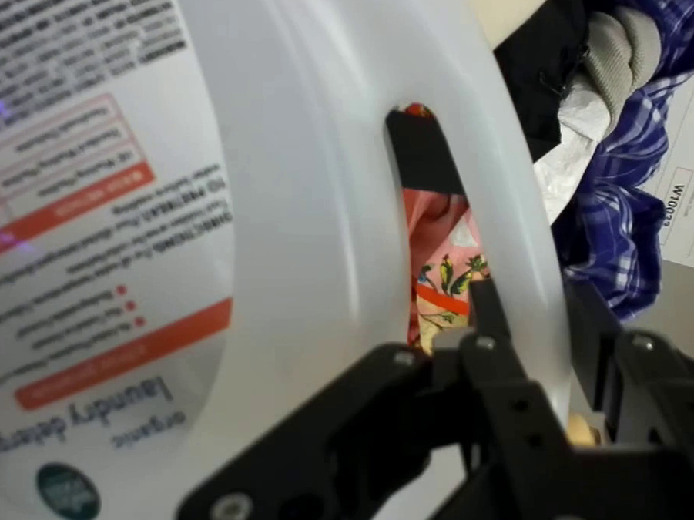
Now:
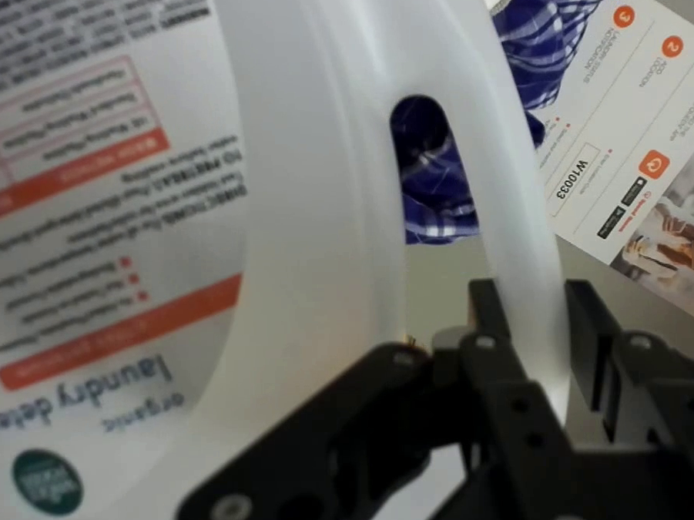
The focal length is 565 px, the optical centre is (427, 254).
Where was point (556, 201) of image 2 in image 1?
[663, 229]
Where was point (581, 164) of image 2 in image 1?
[678, 188]
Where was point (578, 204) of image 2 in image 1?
[685, 227]
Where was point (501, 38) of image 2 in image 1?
[610, 147]
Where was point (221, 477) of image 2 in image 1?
on the gripper
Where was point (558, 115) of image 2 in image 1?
hidden
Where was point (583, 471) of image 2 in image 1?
on the gripper
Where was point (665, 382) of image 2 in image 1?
on the gripper
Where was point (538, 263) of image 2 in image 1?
moved
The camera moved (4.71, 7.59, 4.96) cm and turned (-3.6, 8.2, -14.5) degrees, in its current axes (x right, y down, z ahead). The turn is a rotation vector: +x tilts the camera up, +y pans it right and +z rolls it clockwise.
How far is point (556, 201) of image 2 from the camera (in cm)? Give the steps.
Match in image 1: (663, 229)
Lens distortion: small
With the camera's turn undone = (663, 229) rotated by (3.6, -8.2, 14.5) degrees = (577, 243)
Shift in y = 243 − 201 = 42 px
Pixels from centre = 243 − 254 = -11 px
Depth = (focal length × move down − pixels from centre × move ahead) ÷ shift = (565 × 7.59 − (-11) × 4.96) ÷ 42 = (4288.35 − (-54.56)) ÷ 42 = 4342.91 ÷ 42 = 103.4 cm
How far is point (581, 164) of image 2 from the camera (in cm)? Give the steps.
Match in image 1: (678, 188)
Lens distortion: small
With the camera's turn undone = (678, 188) rotated by (3.6, -8.2, 14.5) degrees = (601, 209)
Shift in y = 209 − 164 = 45 px
Pixels from centre = 209 − 254 = -45 px
Depth = (focal length × move down − pixels from centre × move ahead) ÷ shift = (565 × 7.59 − (-45) × 4.96) ÷ 45 = (4288.35 − (-223.2)) ÷ 45 = 4511.55 ÷ 45 = 100.3 cm
